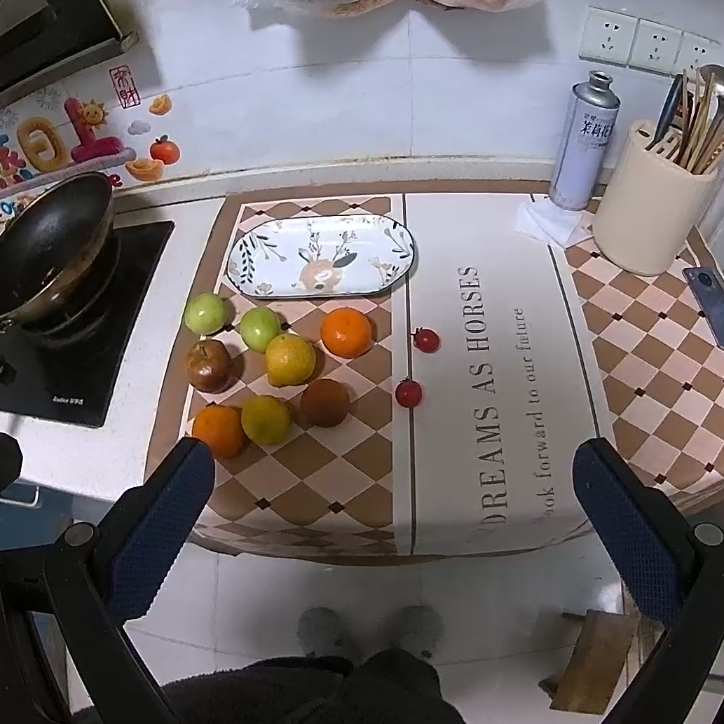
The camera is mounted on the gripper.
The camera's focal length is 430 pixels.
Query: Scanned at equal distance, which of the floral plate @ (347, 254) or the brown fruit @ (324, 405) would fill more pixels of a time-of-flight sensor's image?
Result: the floral plate
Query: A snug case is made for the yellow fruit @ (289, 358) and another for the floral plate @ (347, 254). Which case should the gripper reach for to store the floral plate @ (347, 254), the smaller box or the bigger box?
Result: the bigger box
